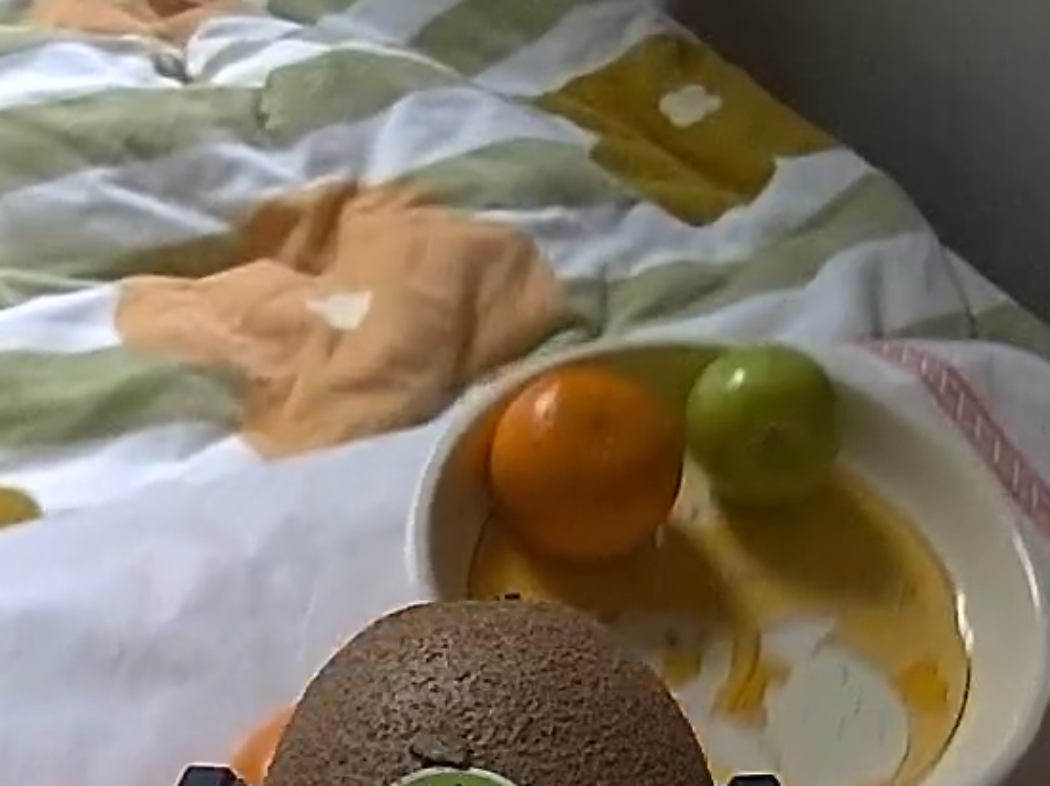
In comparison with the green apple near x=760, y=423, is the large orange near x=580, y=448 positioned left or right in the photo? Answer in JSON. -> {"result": "left"}
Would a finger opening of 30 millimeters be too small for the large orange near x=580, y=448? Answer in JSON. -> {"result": true}
